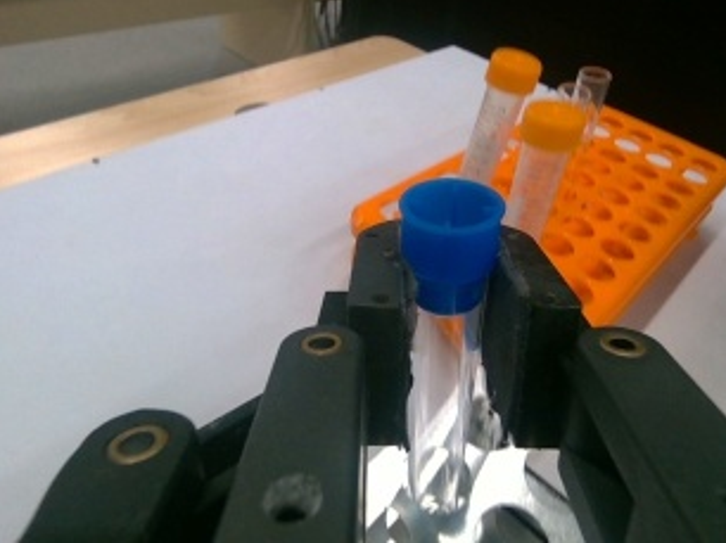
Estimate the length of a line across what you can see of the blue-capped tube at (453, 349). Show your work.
Actual size ≈ 7.2 cm
Edge pixels: (453, 179), (453, 513)
Size in the image = 513 - 179 = 334 px
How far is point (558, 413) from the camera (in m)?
0.082
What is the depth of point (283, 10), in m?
1.707
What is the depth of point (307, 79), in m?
0.512
